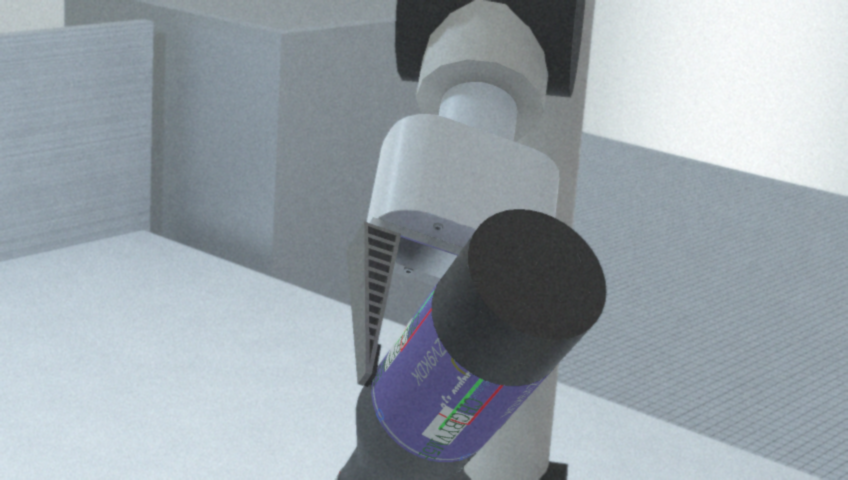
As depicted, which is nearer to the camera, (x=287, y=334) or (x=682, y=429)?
(x=682, y=429)

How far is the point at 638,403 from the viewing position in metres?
3.651

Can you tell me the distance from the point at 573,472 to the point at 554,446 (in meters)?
0.060

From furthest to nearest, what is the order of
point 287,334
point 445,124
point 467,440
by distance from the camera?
point 287,334
point 445,124
point 467,440

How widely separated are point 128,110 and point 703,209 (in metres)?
3.534

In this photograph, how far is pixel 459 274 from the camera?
0.610m

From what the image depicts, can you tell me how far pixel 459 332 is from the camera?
0.615 metres

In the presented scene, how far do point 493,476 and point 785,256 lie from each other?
3.894 m

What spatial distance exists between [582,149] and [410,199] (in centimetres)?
540.5

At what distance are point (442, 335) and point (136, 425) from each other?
3.199 ft

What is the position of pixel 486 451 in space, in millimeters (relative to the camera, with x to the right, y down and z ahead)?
(46, 156, 1142)

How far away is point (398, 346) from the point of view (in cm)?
66.8

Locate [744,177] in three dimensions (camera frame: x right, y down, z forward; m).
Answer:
(1.205, -0.235, 5.831)

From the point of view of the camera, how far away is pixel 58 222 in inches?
80.65

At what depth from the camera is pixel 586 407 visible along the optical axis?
1.666 metres

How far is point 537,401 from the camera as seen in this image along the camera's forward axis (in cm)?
113.1

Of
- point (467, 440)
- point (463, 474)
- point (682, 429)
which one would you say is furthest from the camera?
point (682, 429)

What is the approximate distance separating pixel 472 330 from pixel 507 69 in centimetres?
21.7

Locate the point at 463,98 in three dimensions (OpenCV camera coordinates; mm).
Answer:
(20, -72, 788)

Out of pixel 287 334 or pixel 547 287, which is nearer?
pixel 547 287

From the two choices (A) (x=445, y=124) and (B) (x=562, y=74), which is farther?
(B) (x=562, y=74)

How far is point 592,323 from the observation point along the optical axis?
609 mm

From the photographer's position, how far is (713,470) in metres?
1.536
